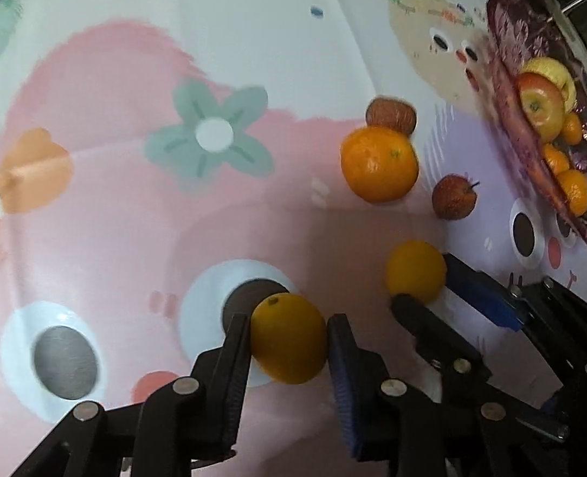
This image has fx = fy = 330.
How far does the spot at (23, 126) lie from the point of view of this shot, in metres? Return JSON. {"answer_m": 0.142}
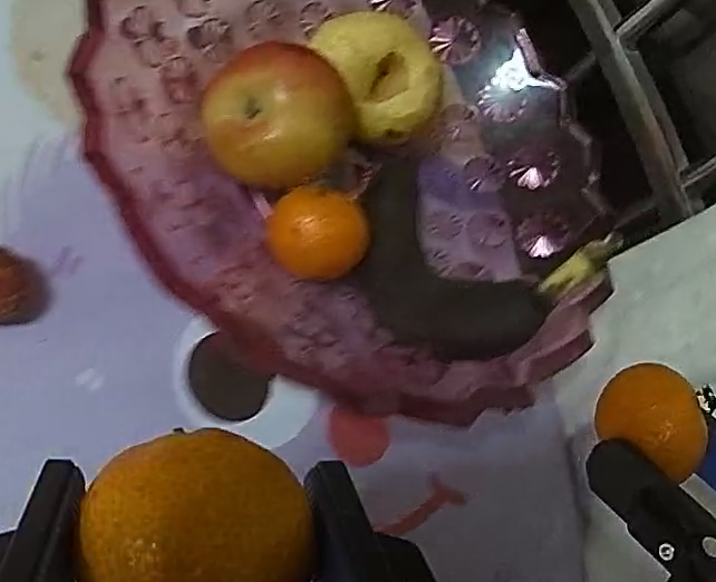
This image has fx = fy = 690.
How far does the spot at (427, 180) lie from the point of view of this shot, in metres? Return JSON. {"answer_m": 0.385}
